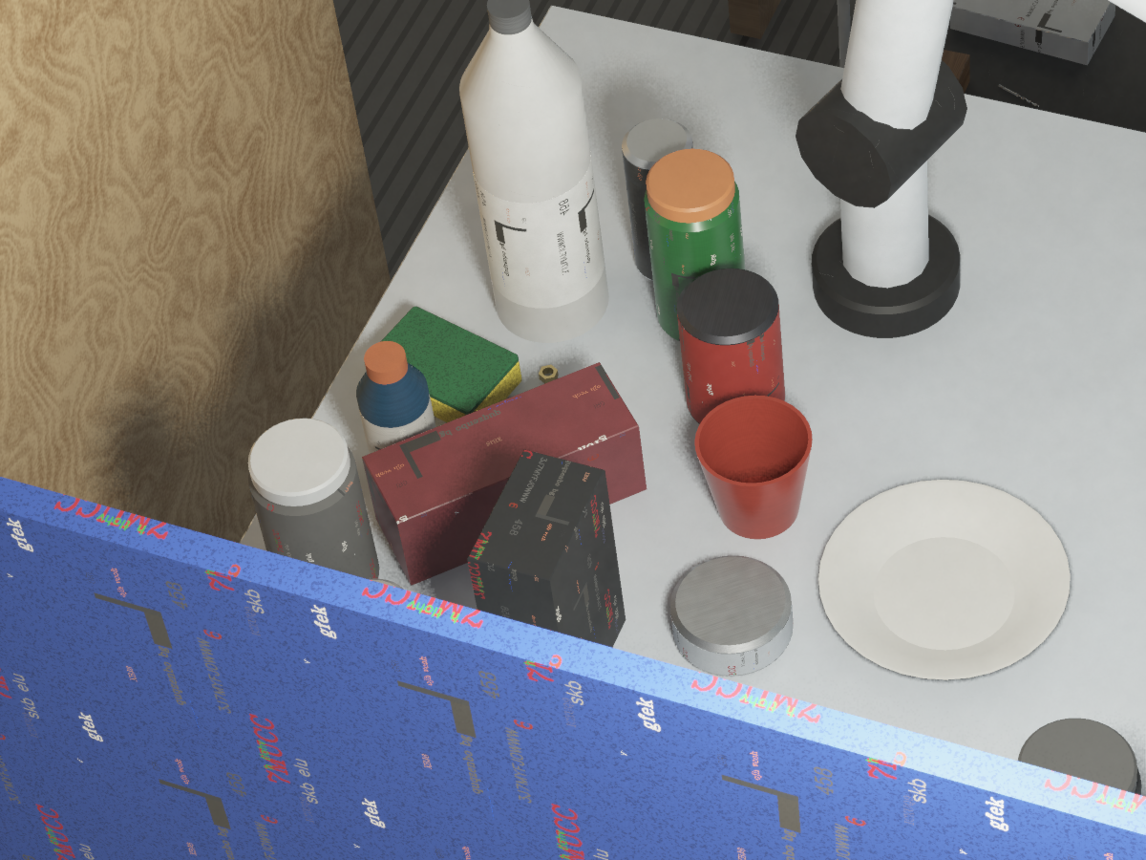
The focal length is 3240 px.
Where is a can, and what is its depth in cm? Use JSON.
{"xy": [732, 615], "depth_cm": 225.2}
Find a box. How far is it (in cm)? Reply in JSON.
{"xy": [477, 457], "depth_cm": 231.4}
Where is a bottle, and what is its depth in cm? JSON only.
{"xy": [534, 179], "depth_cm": 233.9}
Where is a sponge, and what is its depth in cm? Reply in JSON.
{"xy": [456, 364], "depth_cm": 243.2}
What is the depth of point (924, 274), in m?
2.44
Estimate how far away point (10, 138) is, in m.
2.37
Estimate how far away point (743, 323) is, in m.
2.32
